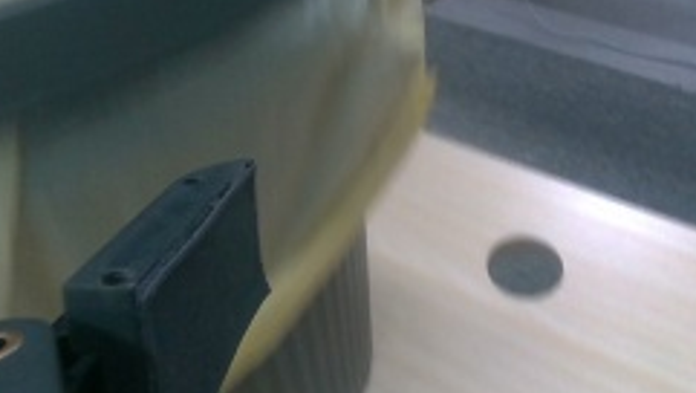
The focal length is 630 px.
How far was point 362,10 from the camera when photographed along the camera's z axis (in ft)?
0.534

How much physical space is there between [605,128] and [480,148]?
0.301 m

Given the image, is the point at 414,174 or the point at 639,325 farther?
the point at 414,174

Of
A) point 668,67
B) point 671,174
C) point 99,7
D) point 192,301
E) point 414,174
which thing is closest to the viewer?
point 192,301

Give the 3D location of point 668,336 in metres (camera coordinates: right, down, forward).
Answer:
(0.191, 0.084, 0.360)

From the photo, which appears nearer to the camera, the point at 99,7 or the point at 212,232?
the point at 212,232

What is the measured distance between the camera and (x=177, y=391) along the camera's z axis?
0.074 meters

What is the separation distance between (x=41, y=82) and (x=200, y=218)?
67mm

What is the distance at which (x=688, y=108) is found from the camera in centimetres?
141.1

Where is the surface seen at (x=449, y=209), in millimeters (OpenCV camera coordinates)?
(73, 9, 448)

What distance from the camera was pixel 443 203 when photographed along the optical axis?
17.78 inches

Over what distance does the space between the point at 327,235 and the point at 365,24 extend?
6.7 centimetres

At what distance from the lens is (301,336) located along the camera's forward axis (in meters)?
0.260

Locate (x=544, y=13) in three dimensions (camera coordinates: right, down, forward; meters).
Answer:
(0.574, -0.536, 1.751)

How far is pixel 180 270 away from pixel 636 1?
1.988 m

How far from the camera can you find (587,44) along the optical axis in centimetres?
162.2

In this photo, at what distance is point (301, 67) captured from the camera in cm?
15.6

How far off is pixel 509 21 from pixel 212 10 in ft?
5.692

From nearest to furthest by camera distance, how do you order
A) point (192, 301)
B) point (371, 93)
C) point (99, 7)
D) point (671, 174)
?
point (192, 301) → point (99, 7) → point (371, 93) → point (671, 174)

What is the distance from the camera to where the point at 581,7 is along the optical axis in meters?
1.751

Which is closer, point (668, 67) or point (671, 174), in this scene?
point (671, 174)

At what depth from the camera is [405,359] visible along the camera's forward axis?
37.3 cm

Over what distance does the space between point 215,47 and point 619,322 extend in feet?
1.052
